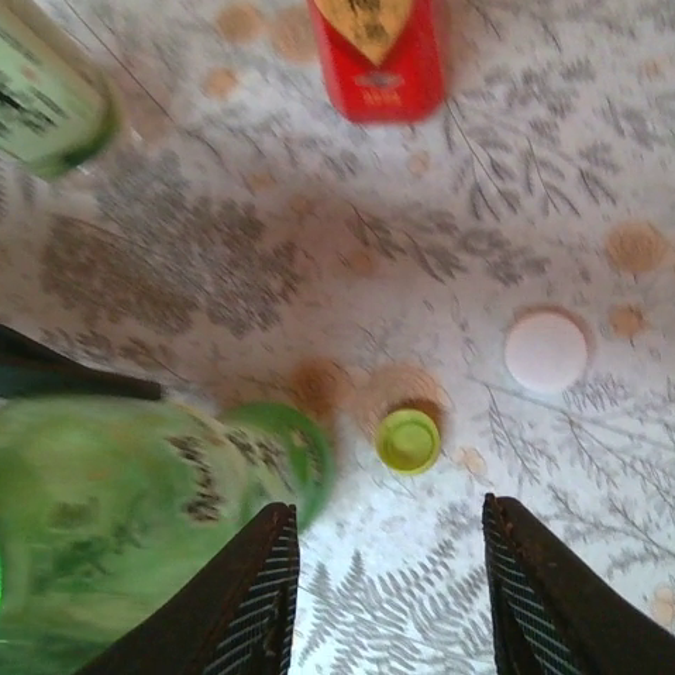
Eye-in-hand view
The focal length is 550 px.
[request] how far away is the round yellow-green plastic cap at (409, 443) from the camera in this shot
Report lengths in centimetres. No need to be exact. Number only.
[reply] 27
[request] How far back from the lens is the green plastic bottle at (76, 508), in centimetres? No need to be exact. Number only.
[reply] 9
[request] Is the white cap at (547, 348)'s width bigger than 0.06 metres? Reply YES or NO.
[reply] NO.
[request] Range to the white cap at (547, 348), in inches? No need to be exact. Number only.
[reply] 10
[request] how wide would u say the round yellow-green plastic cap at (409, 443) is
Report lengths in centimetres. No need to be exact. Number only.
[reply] 3
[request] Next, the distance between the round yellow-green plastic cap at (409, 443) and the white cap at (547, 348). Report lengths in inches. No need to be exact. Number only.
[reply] 3
